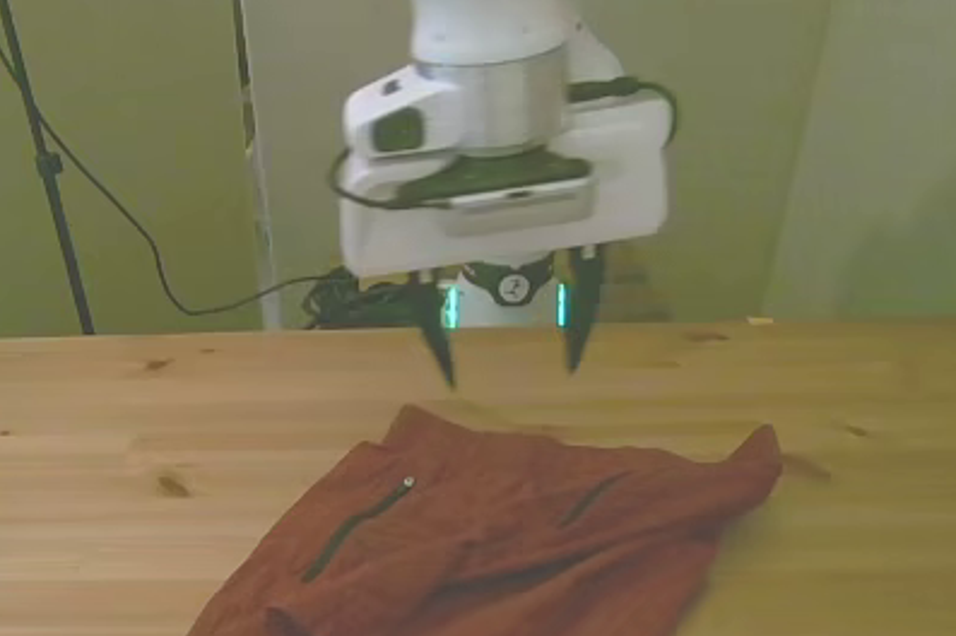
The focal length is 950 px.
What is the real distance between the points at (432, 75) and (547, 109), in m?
0.07
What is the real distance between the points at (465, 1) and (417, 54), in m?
0.04
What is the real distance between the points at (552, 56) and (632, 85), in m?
0.06
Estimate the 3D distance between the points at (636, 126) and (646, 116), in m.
0.008
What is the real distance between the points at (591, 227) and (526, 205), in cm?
4.3
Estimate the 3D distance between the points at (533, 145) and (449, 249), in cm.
7.9
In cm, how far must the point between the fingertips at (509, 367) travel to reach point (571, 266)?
8.7
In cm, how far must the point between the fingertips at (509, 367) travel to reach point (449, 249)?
10.9
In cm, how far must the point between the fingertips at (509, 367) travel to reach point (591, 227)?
11.7
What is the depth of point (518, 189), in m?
0.56
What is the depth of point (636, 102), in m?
0.55
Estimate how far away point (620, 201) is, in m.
0.57
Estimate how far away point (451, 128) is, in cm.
52.0
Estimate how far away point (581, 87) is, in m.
0.55
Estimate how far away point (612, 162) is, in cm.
55.9
